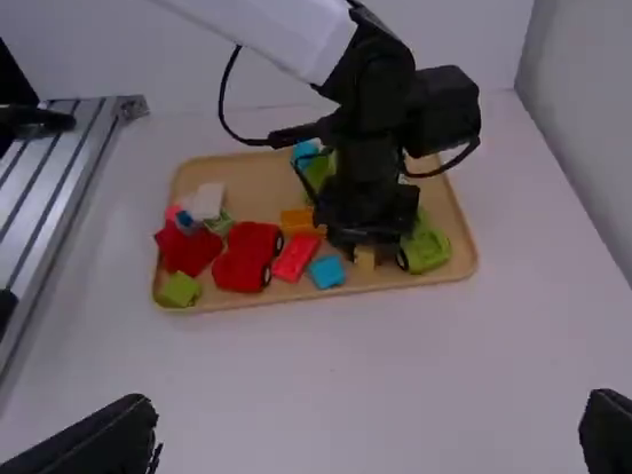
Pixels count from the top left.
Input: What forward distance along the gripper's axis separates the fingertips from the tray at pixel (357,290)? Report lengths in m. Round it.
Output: Roughly 0.37 m
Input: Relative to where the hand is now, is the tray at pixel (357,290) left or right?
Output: Left
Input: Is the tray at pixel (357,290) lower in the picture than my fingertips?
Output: No
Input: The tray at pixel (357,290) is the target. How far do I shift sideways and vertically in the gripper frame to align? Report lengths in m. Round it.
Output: Left by 0.01 m, then down by 0.19 m
